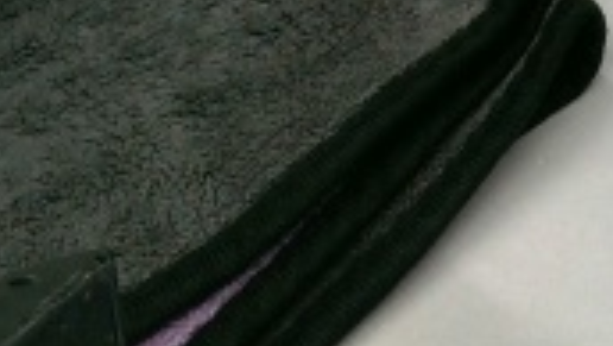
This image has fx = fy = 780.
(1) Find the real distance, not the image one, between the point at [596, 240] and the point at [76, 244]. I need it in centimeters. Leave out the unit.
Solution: 10.3
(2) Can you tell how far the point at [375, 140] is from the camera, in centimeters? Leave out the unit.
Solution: 15.4
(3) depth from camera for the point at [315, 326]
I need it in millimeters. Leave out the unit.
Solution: 149
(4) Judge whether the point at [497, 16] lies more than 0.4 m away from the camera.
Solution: no
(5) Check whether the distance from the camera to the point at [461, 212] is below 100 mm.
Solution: no
